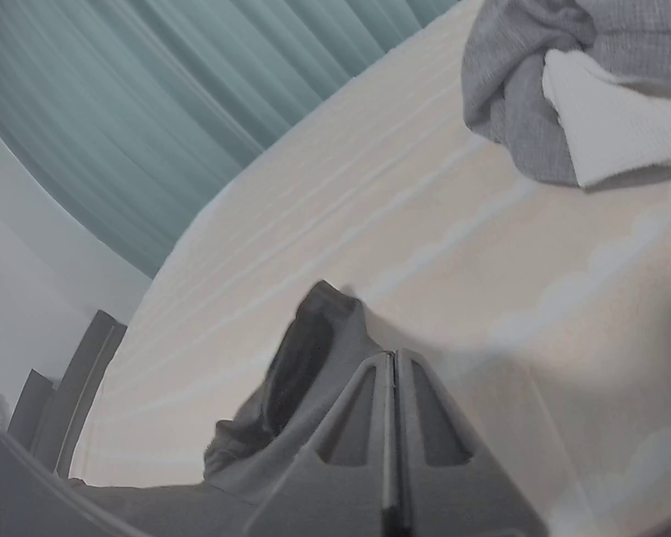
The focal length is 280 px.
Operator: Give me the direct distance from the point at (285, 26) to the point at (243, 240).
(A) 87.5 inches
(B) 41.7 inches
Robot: (B) 41.7 inches
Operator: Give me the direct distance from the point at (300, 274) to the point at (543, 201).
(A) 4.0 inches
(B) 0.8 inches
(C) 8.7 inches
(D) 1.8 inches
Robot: (C) 8.7 inches
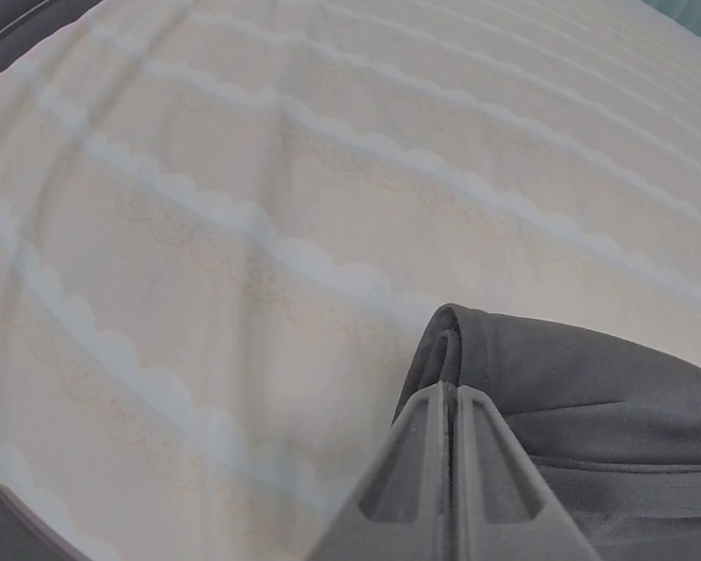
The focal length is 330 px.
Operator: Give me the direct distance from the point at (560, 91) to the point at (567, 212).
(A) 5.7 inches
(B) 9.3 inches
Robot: (A) 5.7 inches
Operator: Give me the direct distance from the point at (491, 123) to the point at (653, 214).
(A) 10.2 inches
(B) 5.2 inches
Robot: (B) 5.2 inches
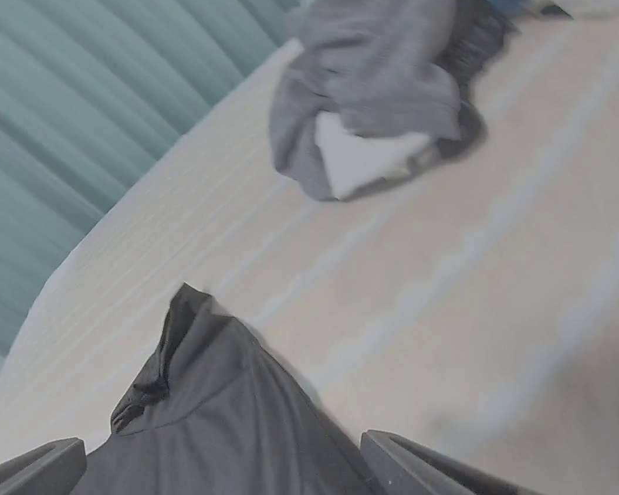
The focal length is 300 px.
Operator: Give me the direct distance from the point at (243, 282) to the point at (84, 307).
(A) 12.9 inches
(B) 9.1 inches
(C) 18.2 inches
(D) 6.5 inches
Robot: (C) 18.2 inches
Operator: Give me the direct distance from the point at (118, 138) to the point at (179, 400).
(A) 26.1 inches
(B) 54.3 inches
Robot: (B) 54.3 inches
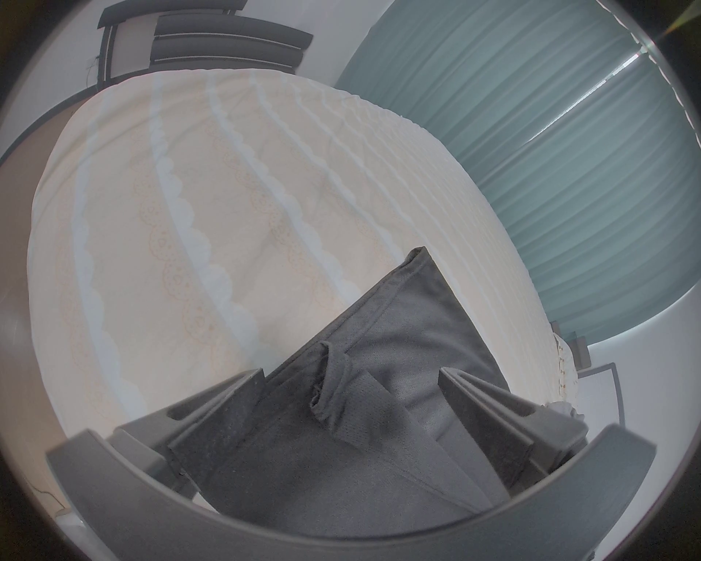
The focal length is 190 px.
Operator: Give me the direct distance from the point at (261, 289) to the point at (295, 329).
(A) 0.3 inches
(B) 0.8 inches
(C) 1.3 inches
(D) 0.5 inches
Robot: (C) 1.3 inches
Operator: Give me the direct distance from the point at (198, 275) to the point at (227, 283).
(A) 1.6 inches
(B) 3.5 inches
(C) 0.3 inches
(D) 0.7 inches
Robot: (D) 0.7 inches
